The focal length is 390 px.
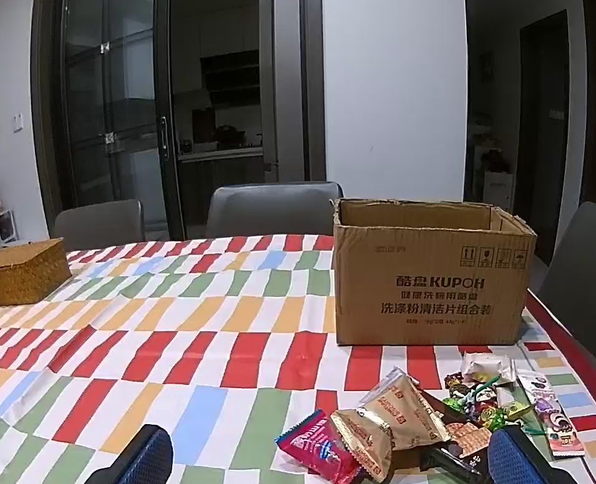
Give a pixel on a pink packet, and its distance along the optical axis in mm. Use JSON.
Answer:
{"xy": [319, 449], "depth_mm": 263}

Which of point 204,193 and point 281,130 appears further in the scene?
point 204,193

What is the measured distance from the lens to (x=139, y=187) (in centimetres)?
187.4

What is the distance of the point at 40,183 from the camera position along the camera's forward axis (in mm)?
1800

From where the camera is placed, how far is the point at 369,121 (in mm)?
1523

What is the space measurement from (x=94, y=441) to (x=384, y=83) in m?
1.537

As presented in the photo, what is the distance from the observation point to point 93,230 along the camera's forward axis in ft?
3.383

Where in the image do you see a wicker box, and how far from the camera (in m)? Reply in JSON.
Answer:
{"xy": [22, 272], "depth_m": 0.639}

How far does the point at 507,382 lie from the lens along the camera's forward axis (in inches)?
13.26

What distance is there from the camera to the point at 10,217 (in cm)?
183.7

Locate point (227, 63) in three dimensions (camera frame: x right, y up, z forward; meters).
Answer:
(-0.721, 1.823, 3.536)

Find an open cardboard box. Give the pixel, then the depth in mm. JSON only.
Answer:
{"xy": [430, 290], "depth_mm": 409}

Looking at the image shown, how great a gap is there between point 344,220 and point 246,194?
1.808ft

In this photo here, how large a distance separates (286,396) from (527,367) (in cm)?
28.4

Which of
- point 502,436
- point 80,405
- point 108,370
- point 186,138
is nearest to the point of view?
point 502,436

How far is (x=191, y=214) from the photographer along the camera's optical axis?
3.833m

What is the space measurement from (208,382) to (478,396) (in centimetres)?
28.7

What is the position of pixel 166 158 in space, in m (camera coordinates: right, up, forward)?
(-0.633, 0.423, 1.770)

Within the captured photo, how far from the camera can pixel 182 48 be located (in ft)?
11.542

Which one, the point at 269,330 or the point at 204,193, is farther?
the point at 204,193
